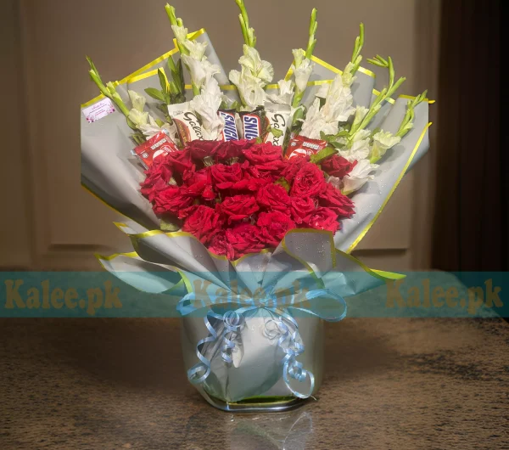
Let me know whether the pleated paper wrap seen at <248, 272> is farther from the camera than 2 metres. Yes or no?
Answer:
no
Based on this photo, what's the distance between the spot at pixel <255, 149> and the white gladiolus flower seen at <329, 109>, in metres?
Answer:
0.16 metres
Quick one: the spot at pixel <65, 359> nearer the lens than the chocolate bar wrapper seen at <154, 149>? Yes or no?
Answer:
no
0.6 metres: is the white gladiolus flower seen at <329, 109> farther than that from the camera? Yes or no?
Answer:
yes
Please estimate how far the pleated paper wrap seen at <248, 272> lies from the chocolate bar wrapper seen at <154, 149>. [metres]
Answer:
0.24 metres
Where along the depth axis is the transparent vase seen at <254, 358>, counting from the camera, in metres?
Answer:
1.29 metres
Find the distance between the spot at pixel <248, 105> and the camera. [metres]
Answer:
1.37 metres
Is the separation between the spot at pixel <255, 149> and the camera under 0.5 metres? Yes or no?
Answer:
no
